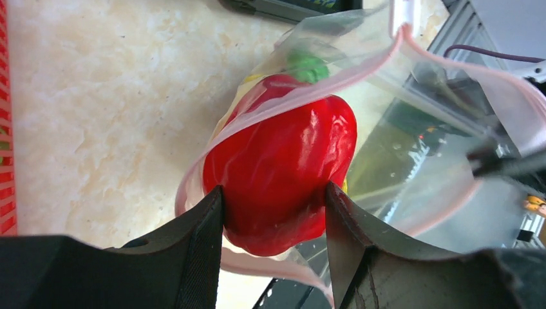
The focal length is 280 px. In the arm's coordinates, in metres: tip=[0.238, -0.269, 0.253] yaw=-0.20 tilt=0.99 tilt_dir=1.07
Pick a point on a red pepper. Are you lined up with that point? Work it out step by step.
Red pepper: pixel (273, 164)
Spot straight below the gripper: (277, 190)
Gap right in the picture ~ -0.012 m
Gap up in the picture ~ 0.014 m
Picture right, in the arm's axes = (cos(yaw), sin(yaw)) = (cos(-0.20), sin(-0.20)) = (0.980, -0.199)
Picture up, in the arm's axes = (-sin(yaw), cos(yaw)) = (0.199, 0.980)
Move = gap right * picture right + gap up * picture up = -0.012 * (0.980, -0.199) + 0.014 * (0.199, 0.980) = (-0.009, 0.016) m
New position = tip + move = (0.238, -0.269) + (-0.009, 0.016) = (0.229, -0.253) m
Length of the move = sqrt((-0.009)**2 + 0.016**2) = 0.018 m
Lined up (within 0.02 m)? 0.018 < 0.02, so yes
